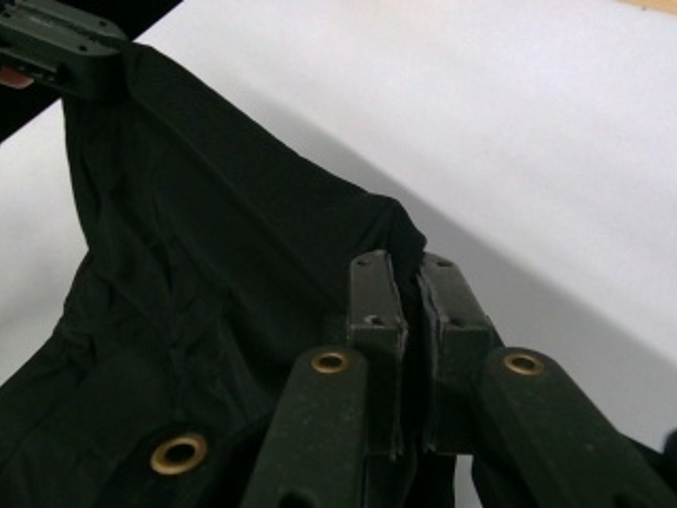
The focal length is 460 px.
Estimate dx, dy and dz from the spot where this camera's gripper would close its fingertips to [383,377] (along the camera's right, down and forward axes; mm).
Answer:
(-5, 15, -34)

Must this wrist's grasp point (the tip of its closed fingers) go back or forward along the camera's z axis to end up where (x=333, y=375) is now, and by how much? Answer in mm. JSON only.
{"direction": "back", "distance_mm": 45}

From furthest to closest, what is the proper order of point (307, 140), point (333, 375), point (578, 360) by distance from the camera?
point (307, 140), point (578, 360), point (333, 375)

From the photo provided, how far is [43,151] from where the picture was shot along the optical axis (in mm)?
430

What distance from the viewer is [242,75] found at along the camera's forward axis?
0.371m

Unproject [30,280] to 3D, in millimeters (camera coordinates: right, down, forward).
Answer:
(-222, 19, 337)

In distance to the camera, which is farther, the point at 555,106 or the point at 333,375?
the point at 555,106

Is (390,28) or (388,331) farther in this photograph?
(390,28)

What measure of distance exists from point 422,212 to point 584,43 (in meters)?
0.142

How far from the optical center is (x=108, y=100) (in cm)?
19.1

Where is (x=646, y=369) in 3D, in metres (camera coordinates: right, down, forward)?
(0.113, 0.042, 0.163)

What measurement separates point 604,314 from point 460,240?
68mm

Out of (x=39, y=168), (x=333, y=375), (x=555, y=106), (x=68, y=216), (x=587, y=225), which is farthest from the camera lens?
(x=39, y=168)

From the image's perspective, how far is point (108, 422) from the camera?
0.759ft

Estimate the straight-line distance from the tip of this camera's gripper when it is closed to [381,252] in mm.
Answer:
9

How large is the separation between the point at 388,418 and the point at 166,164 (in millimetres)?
169

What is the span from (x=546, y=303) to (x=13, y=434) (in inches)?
10.83

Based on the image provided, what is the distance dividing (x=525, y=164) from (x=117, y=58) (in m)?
0.188

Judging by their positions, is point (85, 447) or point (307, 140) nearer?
point (85, 447)

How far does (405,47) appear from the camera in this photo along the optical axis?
1.029ft

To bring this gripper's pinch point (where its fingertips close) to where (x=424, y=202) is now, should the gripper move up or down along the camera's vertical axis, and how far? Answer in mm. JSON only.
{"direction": "up", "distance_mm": 33}

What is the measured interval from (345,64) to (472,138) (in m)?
0.128

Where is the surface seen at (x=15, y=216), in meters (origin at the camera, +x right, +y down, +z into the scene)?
(-0.268, -0.031, 0.389)

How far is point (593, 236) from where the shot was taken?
0.195 meters

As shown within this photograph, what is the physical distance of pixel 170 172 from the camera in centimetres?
20.8

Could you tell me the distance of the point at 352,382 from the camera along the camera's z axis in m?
0.065

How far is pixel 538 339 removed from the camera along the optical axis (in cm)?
18.2
